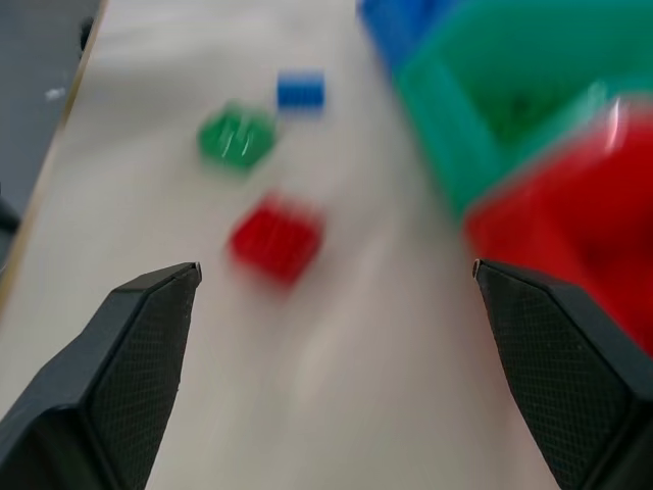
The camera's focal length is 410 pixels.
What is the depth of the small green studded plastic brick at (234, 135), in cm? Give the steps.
Actual span ≈ 4.0 cm
Endpoints: (202, 126), (273, 146)
Apparent span = √((273 − 202)² + (146 − 126)²) = 74 px
Depth = focal length × actual span / apparent span = 410 × 4.0 / 74 = 22.2 cm
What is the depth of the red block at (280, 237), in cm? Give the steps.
Actual span ≈ 3.4 cm
Endpoints: (245, 218), (314, 256)
Apparent span = √((314 − 245)² + (256 − 218)²) = 79 px
Depth = focal length × actual span / apparent span = 410 × 3.4 / 79 = 17.6 cm
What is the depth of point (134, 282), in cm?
8.2
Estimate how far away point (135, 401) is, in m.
0.065
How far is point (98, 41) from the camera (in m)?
0.333
